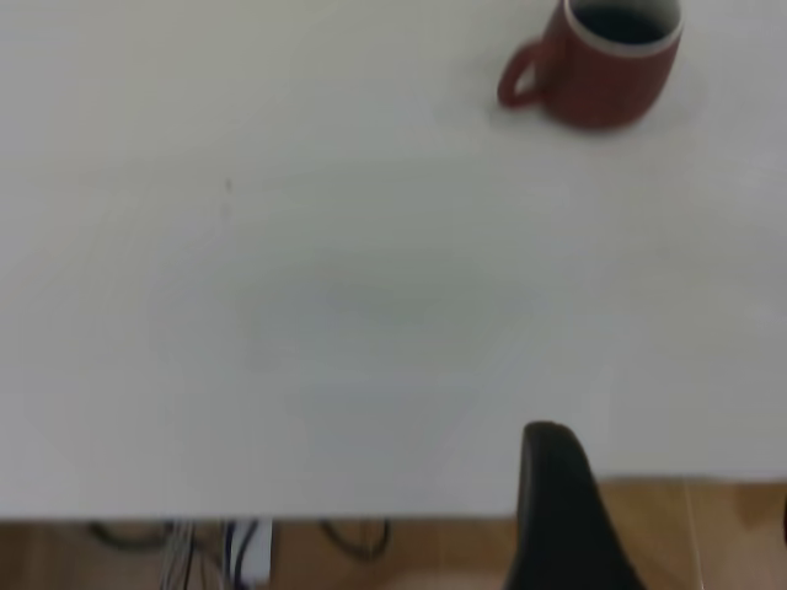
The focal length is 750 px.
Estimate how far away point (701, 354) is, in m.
0.481
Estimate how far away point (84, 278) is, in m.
0.501
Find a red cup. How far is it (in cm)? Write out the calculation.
Position in the image: (603, 62)
Edge pixels: (508, 65), (673, 65)
Apparent size = 673 - 508 = 165 px
True size: about 10.7 cm
Depth = focal length * true size / apparent size = 750 * 10.7 / 165 = 48.6 cm
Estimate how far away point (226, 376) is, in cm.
47.6
